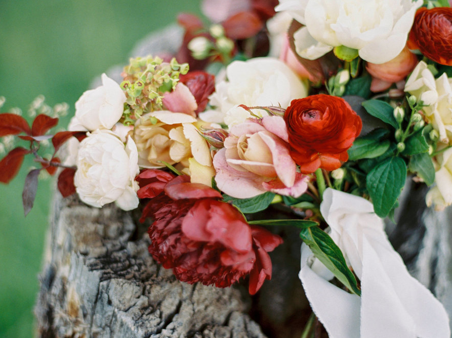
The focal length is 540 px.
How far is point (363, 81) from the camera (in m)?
0.50
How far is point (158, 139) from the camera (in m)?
0.47
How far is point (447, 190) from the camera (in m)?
0.48
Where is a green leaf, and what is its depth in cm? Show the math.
Location: (329, 255)
Opposite edges: (307, 228), (360, 294)
Size in pixels = √((360 − 307)² + (294 − 228)²) = 85 px
True size ≈ 7.3 cm
Depth = focal length × true size / size in pixels = 540 × 7.3 / 85 = 46.4 cm
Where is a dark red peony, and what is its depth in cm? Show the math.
Location: (207, 237)
Opposite edges: (148, 203), (271, 275)
Size in pixels = √((271 − 148)² + (275 − 203)²) = 143 px
True size ≈ 10.9 cm
Depth = focal length × true size / size in pixels = 540 × 10.9 / 143 = 41.2 cm
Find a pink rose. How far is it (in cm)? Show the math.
Location: (258, 161)
Opposite edges: (221, 149), (307, 179)
Size in pixels = √((307 − 221)² + (179 − 149)²) = 91 px
True size ≈ 6.7 cm
Depth = focal length × true size / size in pixels = 540 × 6.7 / 91 = 39.8 cm
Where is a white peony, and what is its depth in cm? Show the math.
Location: (349, 14)
Opposite edges: (278, 4), (411, 23)
Size in pixels = √((411 − 278)² + (23 − 4)²) = 134 px
True size ≈ 11.1 cm
Depth = focal length × true size / size in pixels = 540 × 11.1 / 134 = 44.7 cm
